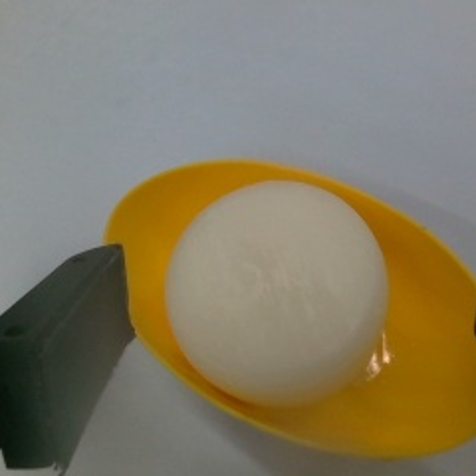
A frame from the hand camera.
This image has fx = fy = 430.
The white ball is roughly 6.3 cm across.
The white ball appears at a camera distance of 11.8 cm.
